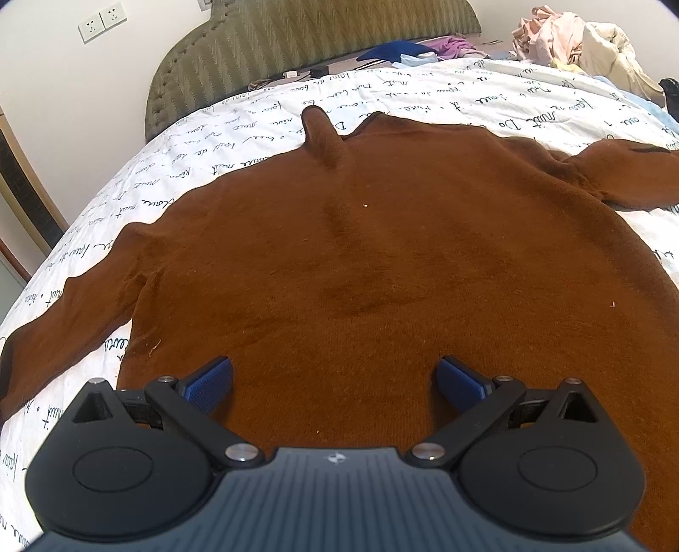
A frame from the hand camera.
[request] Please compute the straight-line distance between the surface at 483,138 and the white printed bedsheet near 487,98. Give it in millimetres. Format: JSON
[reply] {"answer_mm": 155}
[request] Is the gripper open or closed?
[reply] It's open.
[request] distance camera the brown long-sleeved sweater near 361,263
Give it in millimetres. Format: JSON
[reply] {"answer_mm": 198}
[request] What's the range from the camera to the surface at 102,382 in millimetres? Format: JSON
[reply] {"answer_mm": 80}
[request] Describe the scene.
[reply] A brown long-sleeved garment is spread out on a bed with a white sheet printed with dark script. Behind it are an olive padded headboard and some piled clothes, with wall sockets at the upper left. A dark two-jawed gripper with blue pads reaches in from the bottom.
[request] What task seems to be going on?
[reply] It looks like the garment laid out on the bed is about to be folded.
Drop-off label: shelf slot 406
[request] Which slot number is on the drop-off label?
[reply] The label says slot 406.
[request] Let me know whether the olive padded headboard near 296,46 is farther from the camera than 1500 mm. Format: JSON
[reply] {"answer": false}
